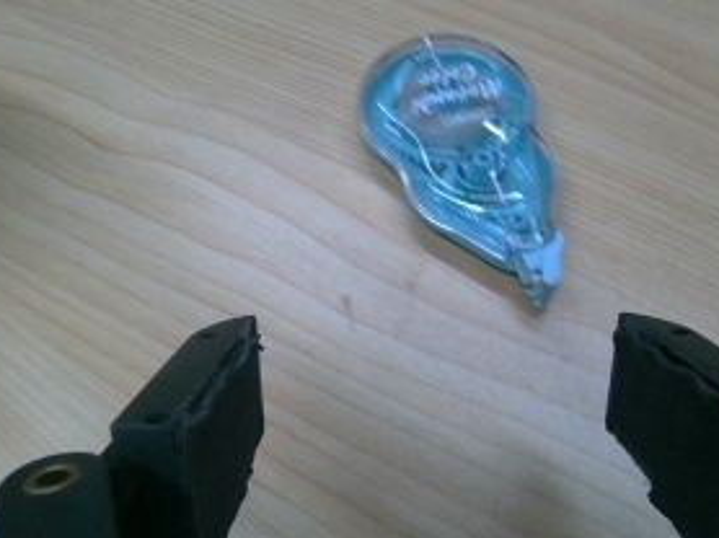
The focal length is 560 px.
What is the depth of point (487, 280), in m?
0.15
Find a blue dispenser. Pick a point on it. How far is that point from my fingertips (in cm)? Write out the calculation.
Where the fingertips would meet: pixel (431, 342), depth ~ 11.2 cm
Blue dispenser: pixel (466, 138), depth ~ 15.2 cm
Ahead = object depth - fingertip depth = 15.2 - 11.2 = 4.0 cm
Right of the fingertips ~ 1.3 cm
Down from the fingertips ~ -5.3 cm
Straight-line distance = sqrt(ahead**2 + right**2 + down**2) = sqrt(4.0**2 + 1.3**2 + (-5.3)**2) = 6.8 cm
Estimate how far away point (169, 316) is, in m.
0.14
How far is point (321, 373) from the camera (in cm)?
13.7
